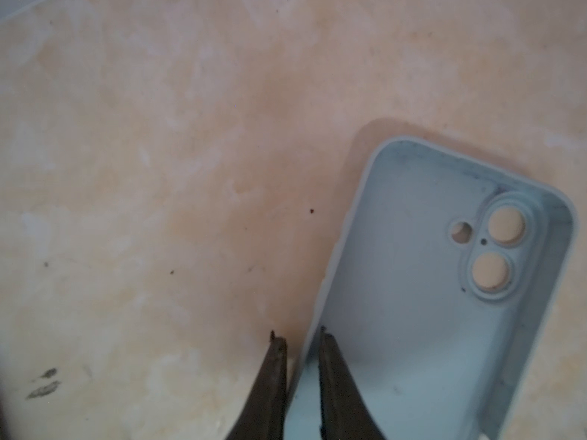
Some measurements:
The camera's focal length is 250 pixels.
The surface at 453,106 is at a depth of 4in.
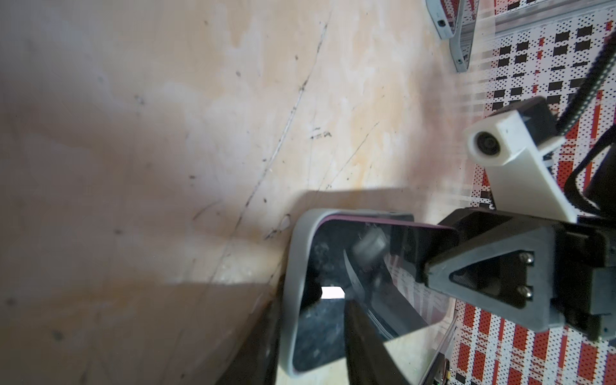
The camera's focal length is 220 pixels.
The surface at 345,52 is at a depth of 5in.
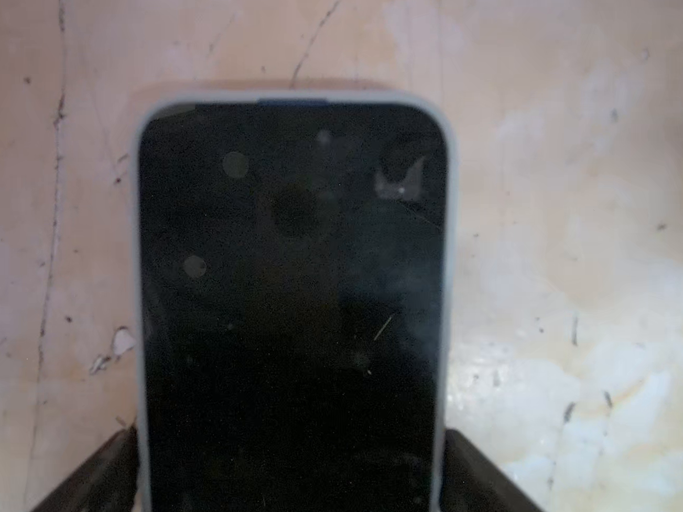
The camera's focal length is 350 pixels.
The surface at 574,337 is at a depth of 4in.
